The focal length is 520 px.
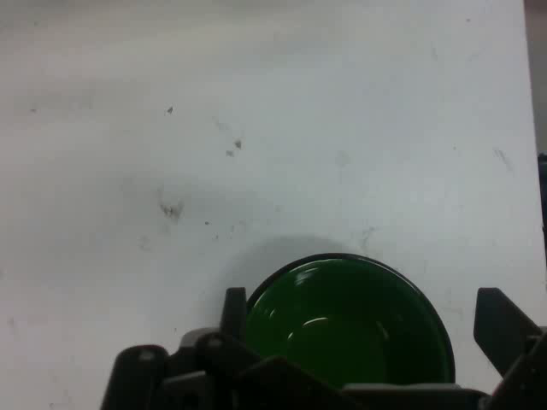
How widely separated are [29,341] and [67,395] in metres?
0.05

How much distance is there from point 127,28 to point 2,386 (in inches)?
12.98

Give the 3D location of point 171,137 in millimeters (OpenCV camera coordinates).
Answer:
(-92, -60, 465)

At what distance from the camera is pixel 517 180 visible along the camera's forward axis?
1.535ft

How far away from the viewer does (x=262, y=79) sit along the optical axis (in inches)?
19.16

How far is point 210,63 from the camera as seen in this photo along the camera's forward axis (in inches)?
19.26

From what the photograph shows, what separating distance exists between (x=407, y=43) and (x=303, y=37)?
101mm

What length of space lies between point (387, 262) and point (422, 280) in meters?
0.03

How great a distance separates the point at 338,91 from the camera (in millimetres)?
487

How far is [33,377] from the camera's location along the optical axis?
1.320ft

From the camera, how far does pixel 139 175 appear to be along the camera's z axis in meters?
0.45

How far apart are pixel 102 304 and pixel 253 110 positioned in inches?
8.42

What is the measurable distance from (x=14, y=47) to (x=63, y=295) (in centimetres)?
24.0

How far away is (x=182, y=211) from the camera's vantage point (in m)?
0.45

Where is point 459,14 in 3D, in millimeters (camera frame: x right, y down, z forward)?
(184, -189, 517)

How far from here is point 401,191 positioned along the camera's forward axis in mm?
460

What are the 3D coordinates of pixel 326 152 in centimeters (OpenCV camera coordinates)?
(4.7, -4.7, 46.8)

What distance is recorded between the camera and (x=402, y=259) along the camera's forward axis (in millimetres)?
442
